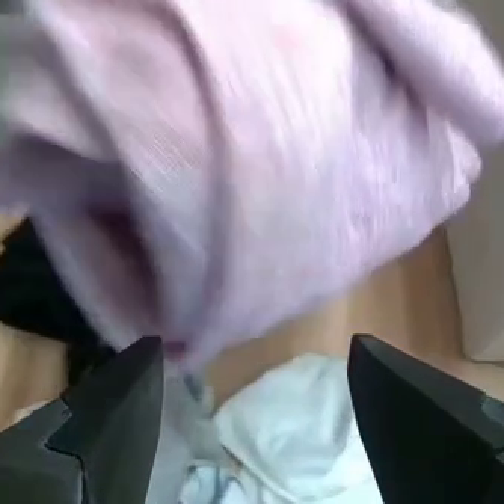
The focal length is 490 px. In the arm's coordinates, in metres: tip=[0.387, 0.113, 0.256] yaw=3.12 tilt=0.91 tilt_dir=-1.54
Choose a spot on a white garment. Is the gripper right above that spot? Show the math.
White garment: pixel (285, 444)
Where the gripper would land: (249, 491)
Gap right in the picture ~ 0.024 m
Gap up in the picture ~ 0.028 m
Picture right, in the arm's axes = (cos(yaw), sin(yaw)) = (cos(3.12), sin(3.12)) = (-1.000, 0.022)
Picture up, in the arm's axes = (-sin(yaw), cos(yaw)) = (-0.022, -1.000)
Move = gap right * picture right + gap up * picture up = 0.024 * (-1.000, 0.022) + 0.028 * (-0.022, -1.000) = (-0.025, -0.027) m
Target = tip + move = (0.387, 0.113) + (-0.025, -0.027) = (0.362, 0.086) m
Distance to move = sqrt((-0.025)**2 + (-0.027)**2) = 0.037 m
Lined up (within 0.02 m)? 0.037 >= 0.02, so no
